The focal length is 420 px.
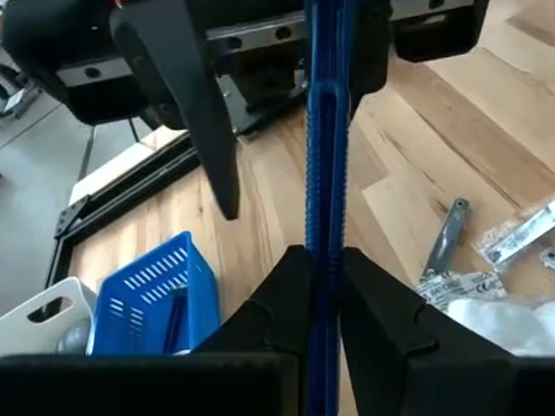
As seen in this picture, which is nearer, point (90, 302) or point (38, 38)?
point (38, 38)

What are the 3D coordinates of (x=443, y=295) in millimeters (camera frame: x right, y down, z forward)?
(114, 60, 286)

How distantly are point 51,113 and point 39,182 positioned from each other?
1621 millimetres

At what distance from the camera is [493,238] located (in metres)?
0.302

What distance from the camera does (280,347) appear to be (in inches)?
2.38

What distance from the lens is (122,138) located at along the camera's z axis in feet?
10.819

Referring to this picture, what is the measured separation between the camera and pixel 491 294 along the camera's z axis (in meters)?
0.265

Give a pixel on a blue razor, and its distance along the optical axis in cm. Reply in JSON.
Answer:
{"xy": [320, 159], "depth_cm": 9.3}

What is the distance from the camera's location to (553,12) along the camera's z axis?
414 mm

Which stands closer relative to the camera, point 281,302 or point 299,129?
point 281,302

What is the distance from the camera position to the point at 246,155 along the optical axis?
0.555 metres

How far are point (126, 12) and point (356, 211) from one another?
29.0 centimetres

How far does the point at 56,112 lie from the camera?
4.785 m

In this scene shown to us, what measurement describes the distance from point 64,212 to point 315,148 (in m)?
0.708

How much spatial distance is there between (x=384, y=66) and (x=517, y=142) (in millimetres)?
235

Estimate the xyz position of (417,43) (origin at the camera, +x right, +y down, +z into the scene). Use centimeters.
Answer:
(6.2, -7.3, 18.4)

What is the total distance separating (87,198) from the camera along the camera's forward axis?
68.1cm

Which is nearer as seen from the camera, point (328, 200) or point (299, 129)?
point (328, 200)
